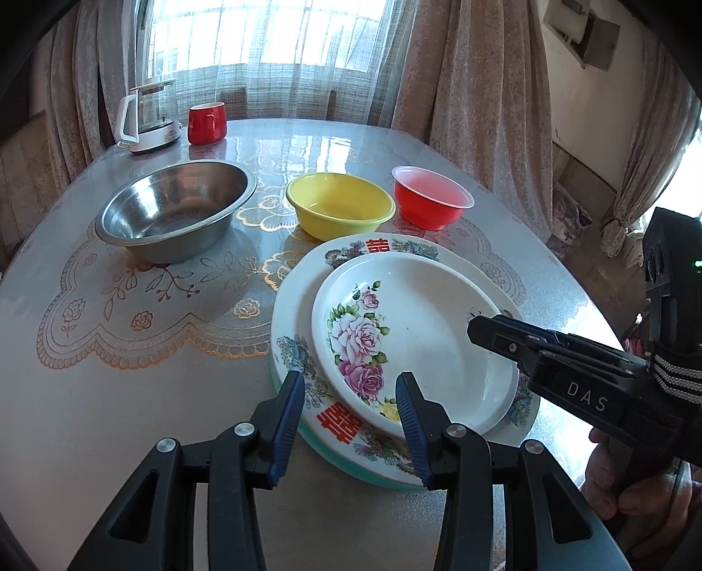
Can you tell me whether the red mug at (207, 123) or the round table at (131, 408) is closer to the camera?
round table

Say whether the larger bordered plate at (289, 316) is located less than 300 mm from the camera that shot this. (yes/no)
Yes.

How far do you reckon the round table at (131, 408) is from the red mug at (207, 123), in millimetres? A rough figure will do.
530

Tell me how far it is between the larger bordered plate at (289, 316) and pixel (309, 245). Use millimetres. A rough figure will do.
130

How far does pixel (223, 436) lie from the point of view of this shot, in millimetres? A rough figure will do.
69

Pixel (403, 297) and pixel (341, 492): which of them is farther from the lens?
pixel (403, 297)

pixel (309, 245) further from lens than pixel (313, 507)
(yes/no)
Yes.

